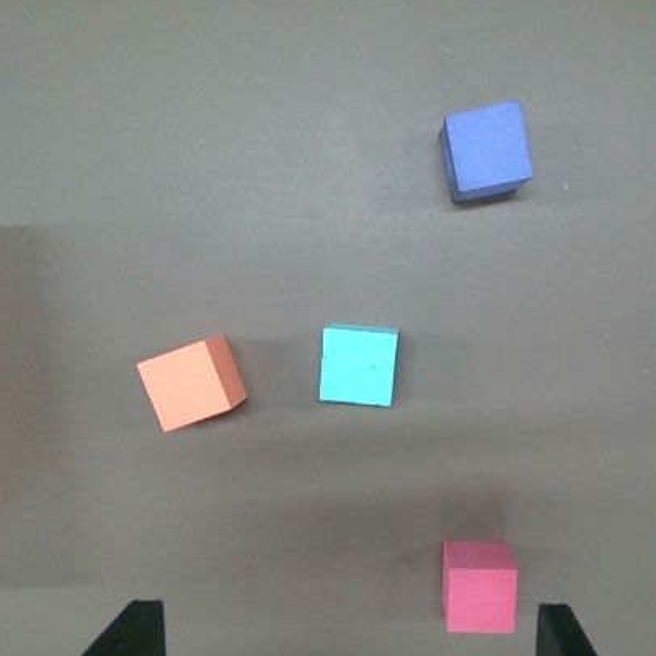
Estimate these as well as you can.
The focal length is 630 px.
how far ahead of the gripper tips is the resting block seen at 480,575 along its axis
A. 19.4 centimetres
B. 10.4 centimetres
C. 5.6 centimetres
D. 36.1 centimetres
D
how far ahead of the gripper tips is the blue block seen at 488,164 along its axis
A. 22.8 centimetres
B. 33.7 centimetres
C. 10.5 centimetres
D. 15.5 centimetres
B
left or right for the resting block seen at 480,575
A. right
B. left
A
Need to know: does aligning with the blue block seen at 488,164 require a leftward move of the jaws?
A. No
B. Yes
A
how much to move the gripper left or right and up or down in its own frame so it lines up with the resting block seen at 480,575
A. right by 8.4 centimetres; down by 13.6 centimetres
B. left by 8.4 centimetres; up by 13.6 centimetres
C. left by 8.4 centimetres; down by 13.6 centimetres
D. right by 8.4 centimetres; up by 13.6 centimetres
A
